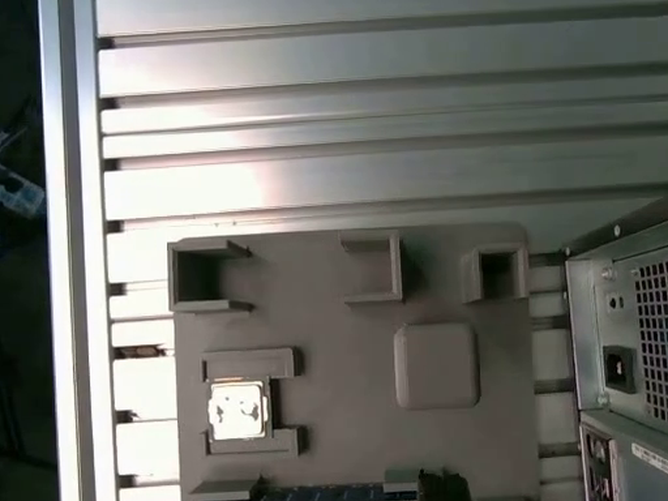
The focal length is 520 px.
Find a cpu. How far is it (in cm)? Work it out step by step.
Location: (239, 411)
Opposite edges: (208, 413), (269, 408)
Size in the image = √((269 − 208)² + (413 − 408)²) = 61 px
True size ≈ 3.6 cm
Distance from the camera = focal length × true size / size in the image = 520 × 3.6 / 61 = 30.7 cm
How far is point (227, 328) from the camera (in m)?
0.32
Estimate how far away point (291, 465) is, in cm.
31.2
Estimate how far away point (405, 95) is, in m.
0.33
